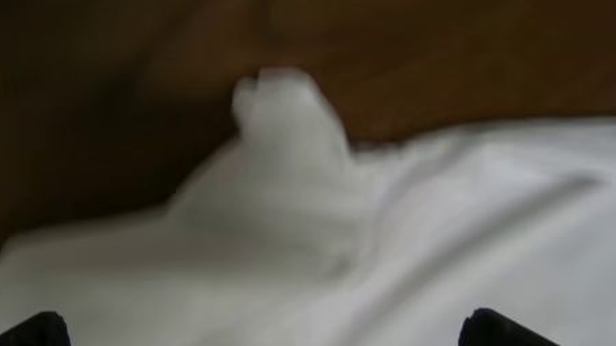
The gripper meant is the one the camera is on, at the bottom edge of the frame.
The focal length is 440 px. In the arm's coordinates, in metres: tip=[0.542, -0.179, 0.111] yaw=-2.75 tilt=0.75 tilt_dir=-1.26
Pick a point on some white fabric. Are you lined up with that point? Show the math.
White fabric: pixel (267, 301)
Going straight down, the gripper lands at: (244, 322)
Gap right in the picture: about 0.011 m
Gap up in the picture: about 0.010 m
Picture right, in the arm's axes = (cos(yaw), sin(yaw)) = (cos(-2.75), sin(-2.75)) = (-0.924, -0.382)
Picture up, in the arm's axes = (-sin(yaw), cos(yaw)) = (0.382, -0.924)
Move = gap right * picture right + gap up * picture up = 0.011 * (-0.924, -0.382) + 0.010 * (0.382, -0.924) = (-0.006, -0.013) m
New position = tip + move = (0.542, -0.179) + (-0.006, -0.013) = (0.536, -0.192) m
Distance to move = sqrt((-0.006)^2 + (-0.013)^2) = 0.014 m
Lined up (within 0.02 m)? 0.014 < 0.02, so yes
